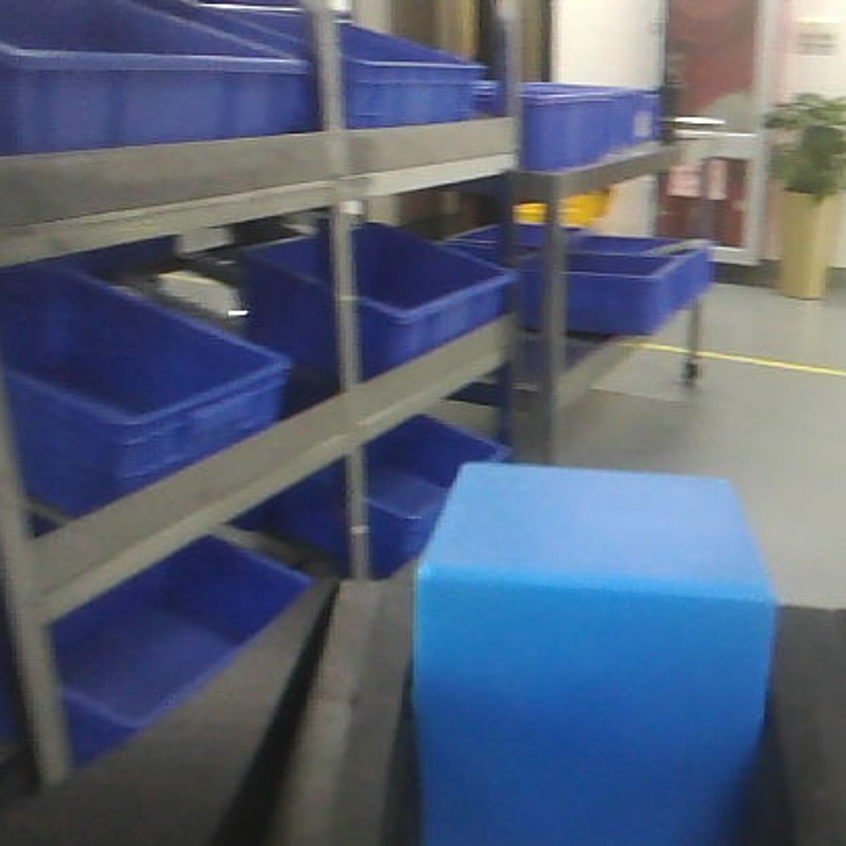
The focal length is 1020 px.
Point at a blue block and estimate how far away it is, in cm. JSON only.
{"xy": [597, 602], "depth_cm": 9.3}
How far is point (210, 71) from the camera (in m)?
1.354
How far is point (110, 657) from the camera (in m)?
1.649
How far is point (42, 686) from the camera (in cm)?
113.4
